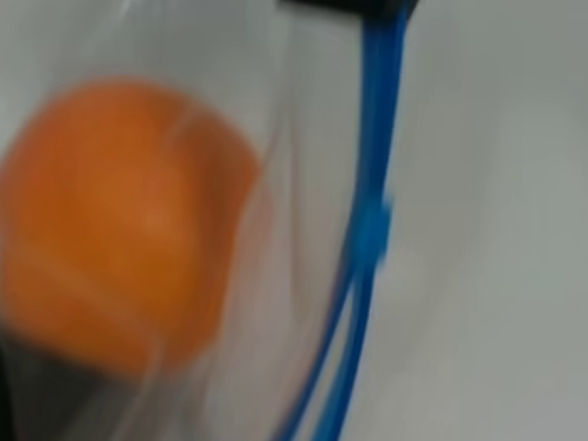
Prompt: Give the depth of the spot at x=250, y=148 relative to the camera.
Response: I'd estimate 35.2 centimetres.

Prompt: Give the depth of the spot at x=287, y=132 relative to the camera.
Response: I'd estimate 35.5 centimetres.

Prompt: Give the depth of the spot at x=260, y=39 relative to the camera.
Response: I'd estimate 37.3 centimetres.

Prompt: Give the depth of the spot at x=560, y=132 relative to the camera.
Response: I'd estimate 31.4 centimetres.

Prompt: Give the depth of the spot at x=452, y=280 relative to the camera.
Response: I'd estimate 31.5 centimetres.

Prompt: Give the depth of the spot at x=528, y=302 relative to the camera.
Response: I'd estimate 30.3 centimetres.

